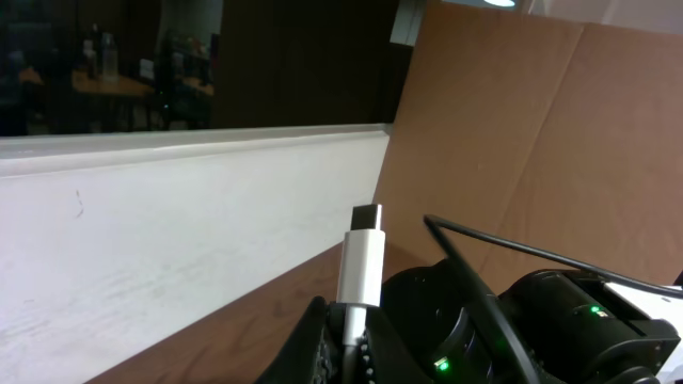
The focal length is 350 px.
point x=592, y=89 observed depth ... 845 millimeters.
distance from point x=274, y=32 to point x=338, y=312 ... 1362 millimeters.
estimated depth of point x=652, y=140 ... 806 millimeters.
excess range of point x=467, y=46 relative to point x=644, y=74 ... 181 millimeters.
